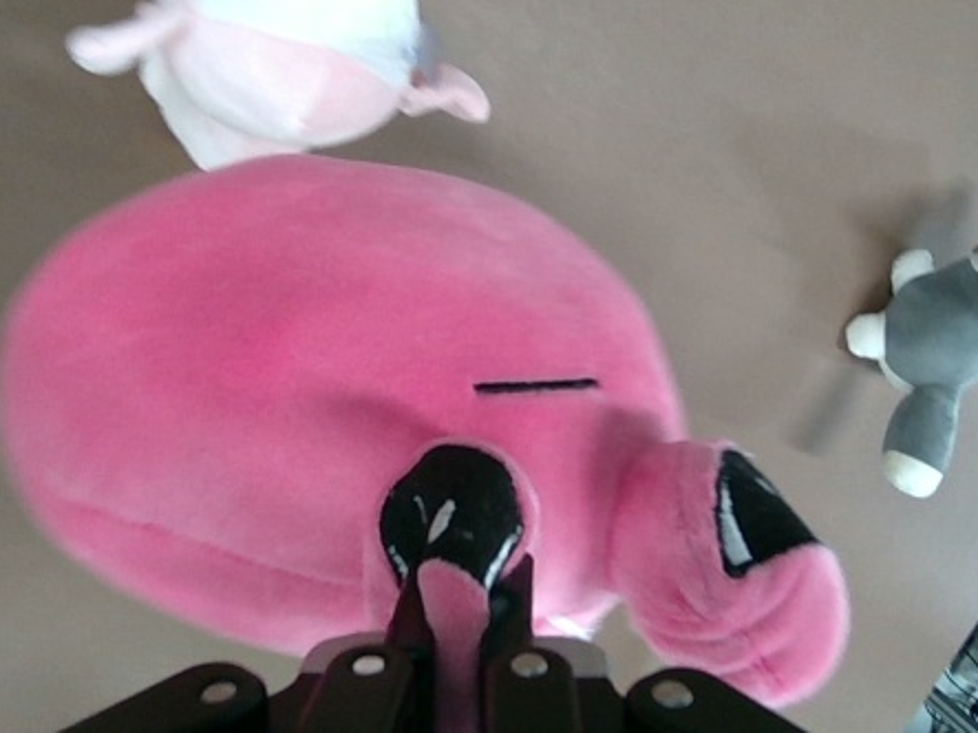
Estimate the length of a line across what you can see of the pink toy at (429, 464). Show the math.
True size ≈ 18.4 cm
Endpoints: (75, 236), (793, 699)
Size in pixels = √((793 − 75)² + (699 − 236)²) = 854 px
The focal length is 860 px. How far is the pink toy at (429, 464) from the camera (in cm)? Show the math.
Depth = focal length × true size / size in pixels = 860 × 18.4 / 854 = 18.5 cm
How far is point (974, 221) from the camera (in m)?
0.795
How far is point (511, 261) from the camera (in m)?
0.202
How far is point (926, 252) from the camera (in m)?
0.760
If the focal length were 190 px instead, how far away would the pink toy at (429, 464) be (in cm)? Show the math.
Depth = focal length × true size / size in pixels = 190 × 18.4 / 854 = 4.1 cm
